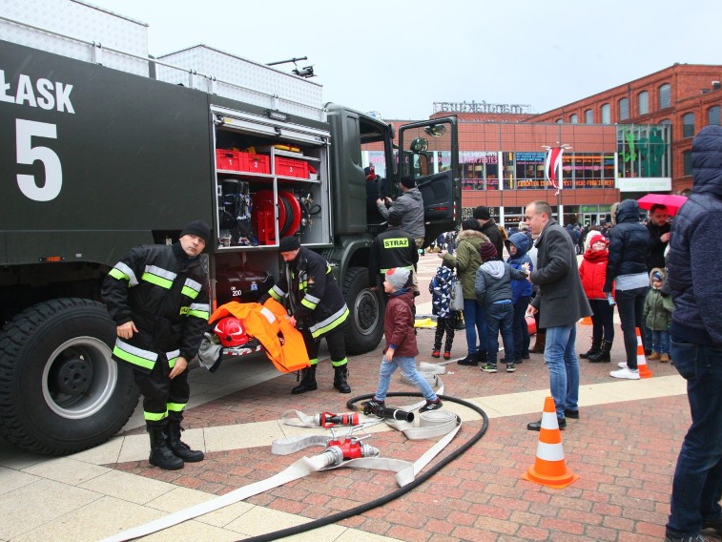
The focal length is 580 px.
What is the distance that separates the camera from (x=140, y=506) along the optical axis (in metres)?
3.47

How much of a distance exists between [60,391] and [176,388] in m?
0.89

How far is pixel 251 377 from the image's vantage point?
22.2 ft

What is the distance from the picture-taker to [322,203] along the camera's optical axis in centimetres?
720

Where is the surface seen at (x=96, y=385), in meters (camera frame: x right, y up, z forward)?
(-2.06, -0.90, 4.51)

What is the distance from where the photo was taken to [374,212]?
8.56 metres

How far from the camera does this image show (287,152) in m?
6.48

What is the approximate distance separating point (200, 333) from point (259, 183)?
2634 millimetres

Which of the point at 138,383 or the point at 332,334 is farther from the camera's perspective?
the point at 332,334

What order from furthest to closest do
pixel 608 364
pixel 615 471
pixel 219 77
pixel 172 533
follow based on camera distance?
pixel 608 364 → pixel 219 77 → pixel 615 471 → pixel 172 533

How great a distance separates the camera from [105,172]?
4.40m

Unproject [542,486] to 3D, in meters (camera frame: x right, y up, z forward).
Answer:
(1.13, -1.34, 3.68)

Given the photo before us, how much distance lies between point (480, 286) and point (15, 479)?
4886mm

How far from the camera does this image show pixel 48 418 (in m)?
4.05

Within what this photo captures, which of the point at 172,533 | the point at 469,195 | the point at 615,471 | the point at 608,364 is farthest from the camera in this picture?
the point at 469,195

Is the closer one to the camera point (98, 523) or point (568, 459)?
point (98, 523)

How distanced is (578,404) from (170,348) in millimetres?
3692

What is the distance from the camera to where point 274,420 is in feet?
16.7

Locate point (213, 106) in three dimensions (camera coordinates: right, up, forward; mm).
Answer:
(-1376, 1531, 5402)

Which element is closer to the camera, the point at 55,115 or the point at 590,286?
the point at 55,115

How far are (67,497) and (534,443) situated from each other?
323 centimetres

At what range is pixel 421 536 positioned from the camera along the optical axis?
3059mm

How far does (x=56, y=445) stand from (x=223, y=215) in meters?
2.55
